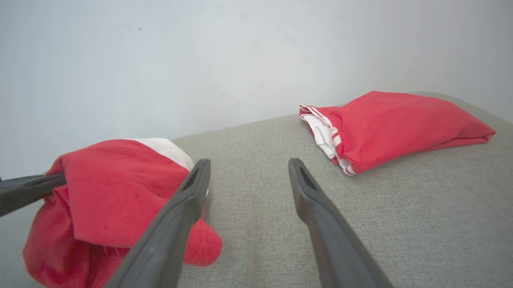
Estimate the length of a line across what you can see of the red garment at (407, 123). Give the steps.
Actual span ~ 19.4 cm
Endpoints: (316, 142), (467, 112)
Span in the image = sqrt((467 - 316)**2 + (142 - 112)**2) = 154 px
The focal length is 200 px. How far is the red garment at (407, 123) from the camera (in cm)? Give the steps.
Depth = focal length * actual span / span in the image = 200 * 19.4 / 154 = 25.2 cm
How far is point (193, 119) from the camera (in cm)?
58.8
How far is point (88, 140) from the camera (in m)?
0.642
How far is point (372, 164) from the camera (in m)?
0.202
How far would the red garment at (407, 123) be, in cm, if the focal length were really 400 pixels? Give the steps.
Depth = focal length * actual span / span in the image = 400 * 19.4 / 154 = 50.4 cm
